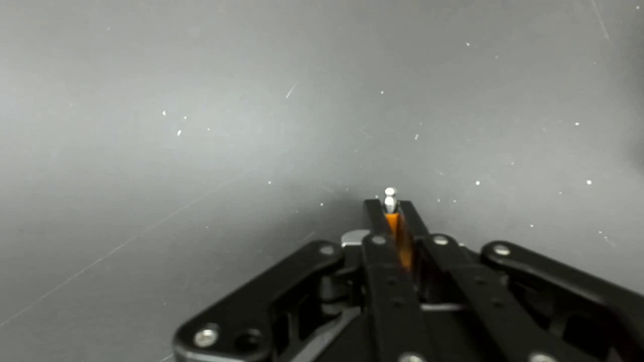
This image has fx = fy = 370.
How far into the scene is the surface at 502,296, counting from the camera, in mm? ~91 mm
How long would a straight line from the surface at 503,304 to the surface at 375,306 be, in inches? ~1.2 in
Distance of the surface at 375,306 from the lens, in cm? ~8.7 cm
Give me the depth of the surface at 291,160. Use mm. ~194 mm
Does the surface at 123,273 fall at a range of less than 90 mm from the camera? nope
